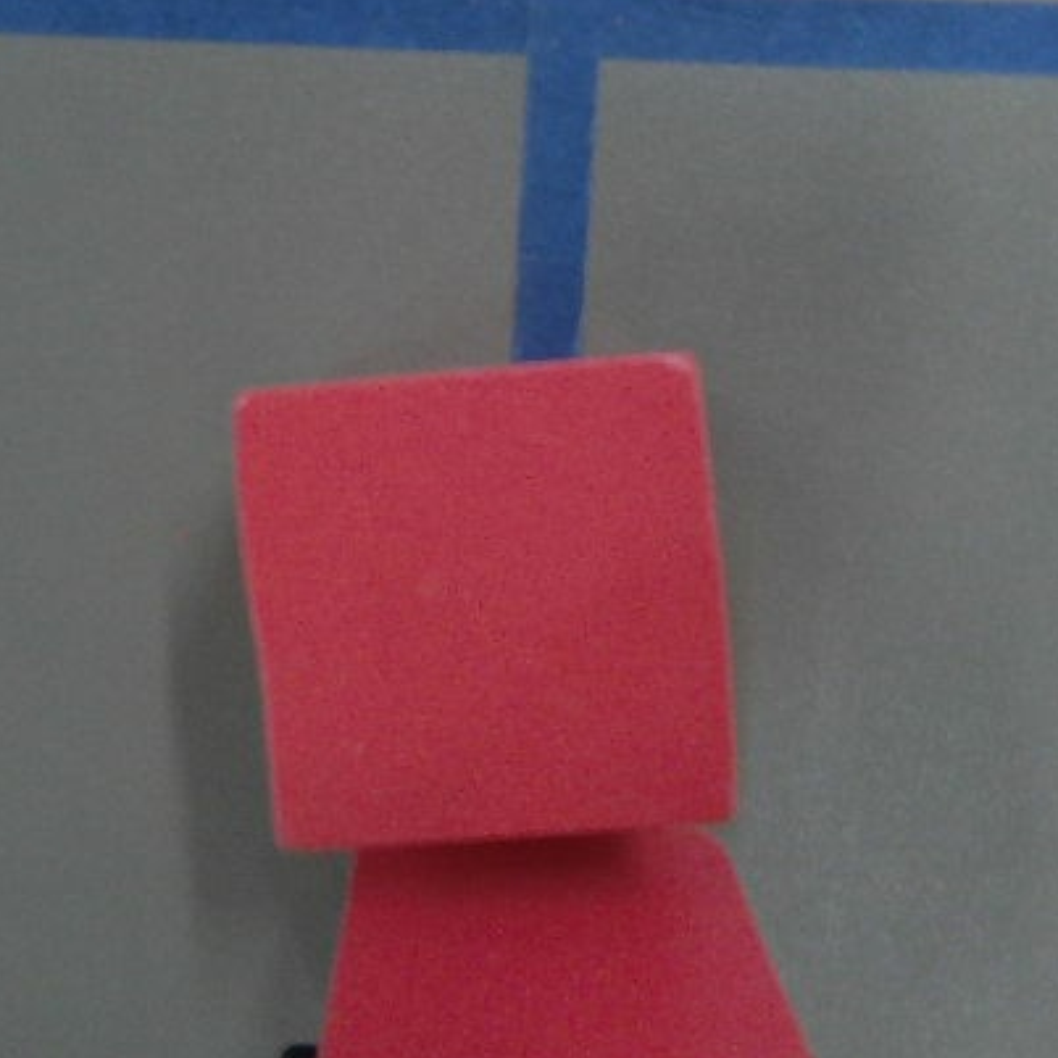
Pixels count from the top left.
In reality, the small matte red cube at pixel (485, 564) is 4.9 cm wide.
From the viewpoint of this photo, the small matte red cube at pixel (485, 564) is 12.9 cm away.
